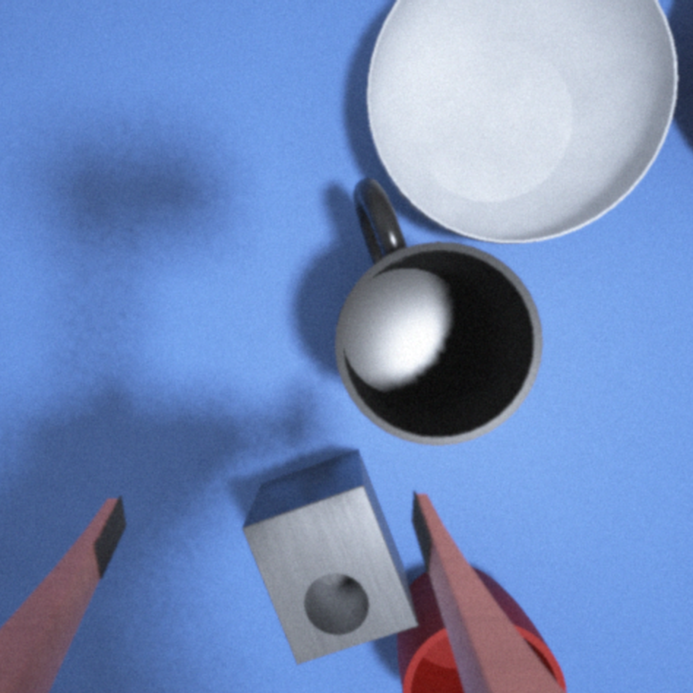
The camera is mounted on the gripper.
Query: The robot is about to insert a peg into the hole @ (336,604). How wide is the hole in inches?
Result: 1.2
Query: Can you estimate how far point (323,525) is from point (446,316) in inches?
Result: 5.0
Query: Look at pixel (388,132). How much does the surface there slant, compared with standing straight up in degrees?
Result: 42
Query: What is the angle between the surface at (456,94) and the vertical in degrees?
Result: 90
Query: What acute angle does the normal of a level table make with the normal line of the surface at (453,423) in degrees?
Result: 90
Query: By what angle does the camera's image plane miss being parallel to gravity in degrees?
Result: 86
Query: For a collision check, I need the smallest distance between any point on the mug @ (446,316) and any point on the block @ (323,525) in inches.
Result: 1.3
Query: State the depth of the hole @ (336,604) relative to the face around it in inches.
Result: 1.6
